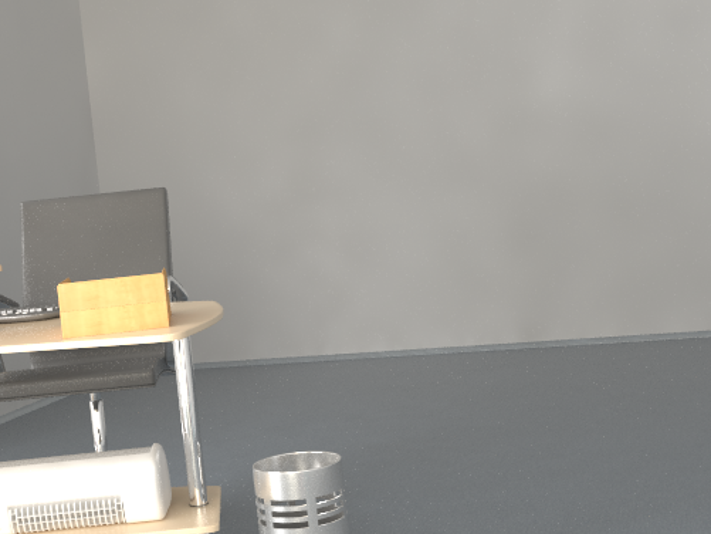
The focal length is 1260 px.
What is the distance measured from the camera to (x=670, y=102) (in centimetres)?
668

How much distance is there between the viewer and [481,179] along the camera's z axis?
6.95 metres

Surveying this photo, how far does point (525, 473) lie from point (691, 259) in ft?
9.68

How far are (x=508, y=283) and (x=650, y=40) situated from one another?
1492 mm

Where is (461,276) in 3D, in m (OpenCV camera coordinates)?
(0.59, 0.05, 7.02)

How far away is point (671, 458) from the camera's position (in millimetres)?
4162

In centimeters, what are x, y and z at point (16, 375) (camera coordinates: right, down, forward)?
(-98, 31, 359)

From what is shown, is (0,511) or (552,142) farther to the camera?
(552,142)

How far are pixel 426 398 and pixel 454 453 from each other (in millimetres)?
1174

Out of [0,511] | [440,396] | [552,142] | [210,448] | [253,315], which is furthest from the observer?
[253,315]

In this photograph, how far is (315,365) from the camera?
7053mm

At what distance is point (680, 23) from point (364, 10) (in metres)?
1.70

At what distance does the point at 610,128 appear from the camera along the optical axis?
266 inches

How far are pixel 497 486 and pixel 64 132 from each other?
4.00 m

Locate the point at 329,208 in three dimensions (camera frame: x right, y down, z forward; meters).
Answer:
(-0.15, -0.34, 7.15)

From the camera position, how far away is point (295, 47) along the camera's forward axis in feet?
23.4

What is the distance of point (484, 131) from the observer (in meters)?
6.92

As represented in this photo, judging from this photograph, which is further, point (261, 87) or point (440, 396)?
point (261, 87)

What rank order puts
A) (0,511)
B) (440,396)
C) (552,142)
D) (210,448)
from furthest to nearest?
(552,142) > (440,396) > (210,448) > (0,511)

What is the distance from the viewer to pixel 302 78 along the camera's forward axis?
713 centimetres

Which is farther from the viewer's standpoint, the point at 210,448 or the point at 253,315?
the point at 253,315

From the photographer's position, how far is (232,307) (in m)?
7.34

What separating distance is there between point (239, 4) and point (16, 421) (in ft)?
8.79
